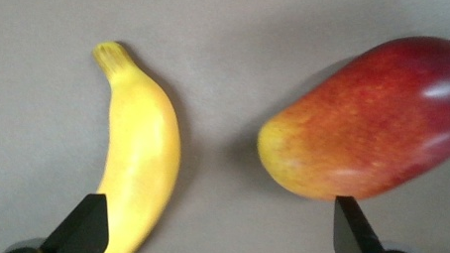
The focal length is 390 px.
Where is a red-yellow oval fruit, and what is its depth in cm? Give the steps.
Position in the image: (414, 97)
Opposite edges: (346, 66), (416, 175)
Span in pixels = sqrt((416 - 346)^2 + (175 - 66)^2) = 130 px
Real span ≈ 6.0 cm
Distance = focal length * real span / span in pixels = 390 * 6.0 / 130 = 18.0 cm
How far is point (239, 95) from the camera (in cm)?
23.2
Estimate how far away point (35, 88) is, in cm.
23.9
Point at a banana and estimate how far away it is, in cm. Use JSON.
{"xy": [144, 151], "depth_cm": 20.3}
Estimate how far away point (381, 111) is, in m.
0.172
